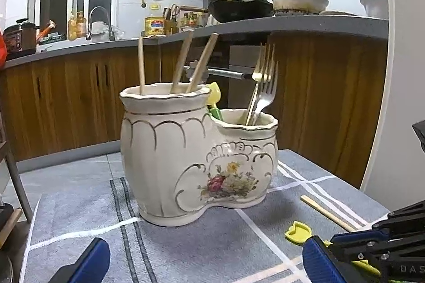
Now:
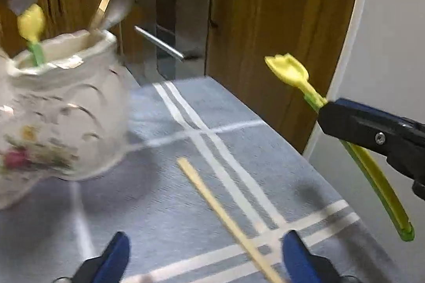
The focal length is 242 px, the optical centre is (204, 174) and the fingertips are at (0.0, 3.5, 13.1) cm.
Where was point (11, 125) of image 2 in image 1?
[223, 159]
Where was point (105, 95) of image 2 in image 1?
[275, 150]
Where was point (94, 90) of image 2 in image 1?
[273, 145]
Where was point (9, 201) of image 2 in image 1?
[191, 219]
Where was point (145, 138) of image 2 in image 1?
[274, 185]
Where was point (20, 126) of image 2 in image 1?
[229, 161]
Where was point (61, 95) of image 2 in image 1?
[259, 145]
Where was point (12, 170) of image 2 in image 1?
[207, 192]
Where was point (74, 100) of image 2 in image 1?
[265, 149]
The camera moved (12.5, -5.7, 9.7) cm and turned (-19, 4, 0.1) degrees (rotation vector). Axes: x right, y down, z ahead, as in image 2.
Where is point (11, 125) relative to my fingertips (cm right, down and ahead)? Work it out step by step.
Same point in image 1: (223, 159)
Lens distortion: too large to triangulate
Depth ≈ 11.5 cm
Right of the camera ≈ -12.3 cm
Down from the camera ≈ -3.1 cm
Offset = (right, down, depth) - fingertips = (-12.3, -3.1, 11.5) - (0.0, 3.5, 13.1) = (-12.3, -6.6, -1.6) cm
Would the fingertips close on that exact spot? no
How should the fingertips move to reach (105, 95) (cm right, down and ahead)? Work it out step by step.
Same point in image 1: (275, 150)
Lens distortion: too large to triangulate
Depth ≈ 13.9 cm
Right of the camera ≈ -6.3 cm
Down from the camera ≈ -5.1 cm
Offset = (right, down, depth) - fingertips = (-6.3, -5.1, 13.9) - (0.0, 3.5, 13.1) = (-6.3, -8.6, 0.8) cm
Would the fingertips close on that exact spot? no
